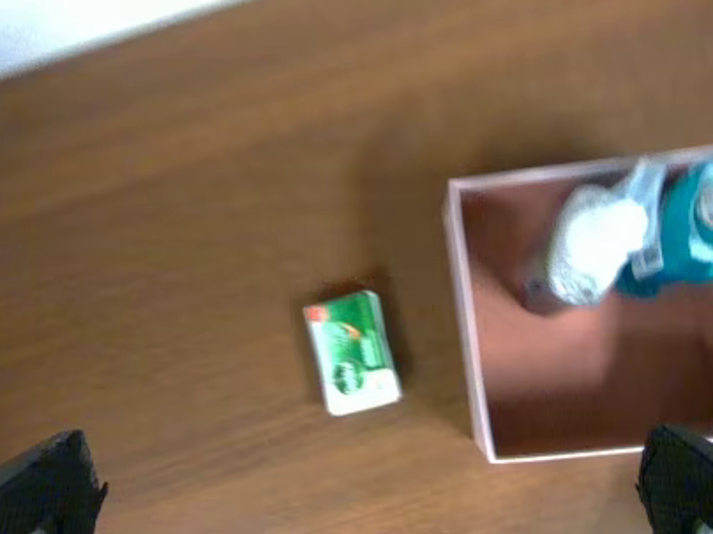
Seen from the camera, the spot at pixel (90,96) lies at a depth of 55 centimeters.
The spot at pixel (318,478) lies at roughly 47 centimeters from the camera.
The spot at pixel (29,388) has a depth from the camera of 51 centimeters.
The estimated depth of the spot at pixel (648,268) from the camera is 39 centimeters.
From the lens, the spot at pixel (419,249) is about 49 centimeters away.
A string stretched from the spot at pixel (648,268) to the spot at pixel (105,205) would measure 46 centimeters.
